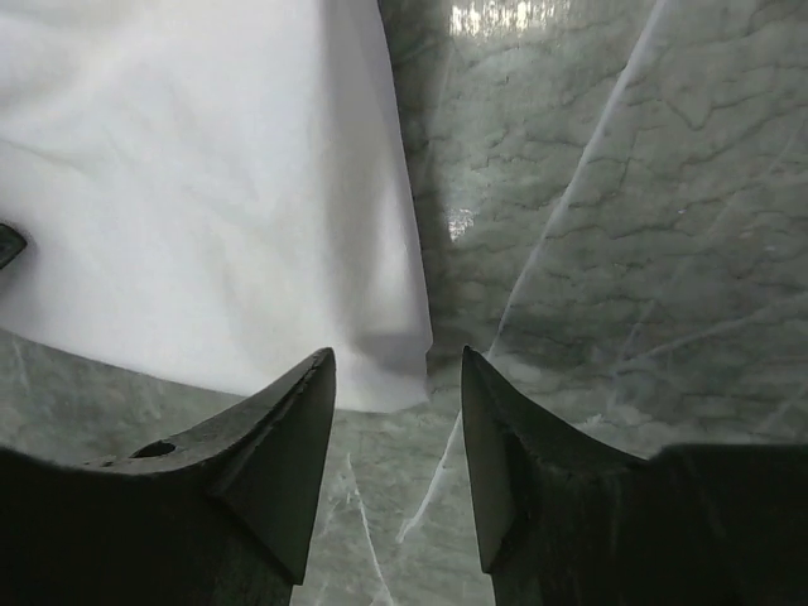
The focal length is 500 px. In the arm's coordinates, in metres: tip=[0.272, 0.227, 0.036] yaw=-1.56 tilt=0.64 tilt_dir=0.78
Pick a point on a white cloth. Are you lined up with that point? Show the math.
White cloth: pixel (206, 190)
Going straight down, the gripper lands at: (418, 341)
Offset right in the image ≈ -0.075 m
Offset up in the image ≈ 0.044 m
Image right, in the arm's axes = (cos(yaw), sin(yaw)) = (cos(-1.56), sin(-1.56)) = (0.011, -1.000)
Image up, in the arm's axes = (-sin(yaw), cos(yaw)) = (1.000, 0.011)
Move = offset right · image right + offset up · image up = -0.075 · (0.011, -1.000) + 0.044 · (1.000, 0.011) = (0.043, 0.075) m
New position = tip + move = (0.272, 0.227) + (0.043, 0.075) = (0.315, 0.302) m
Distance to move = √(0.043² + 0.075²) = 0.086 m
Lined up (within 0.02 m)? 0.086 ≥ 0.02, so no
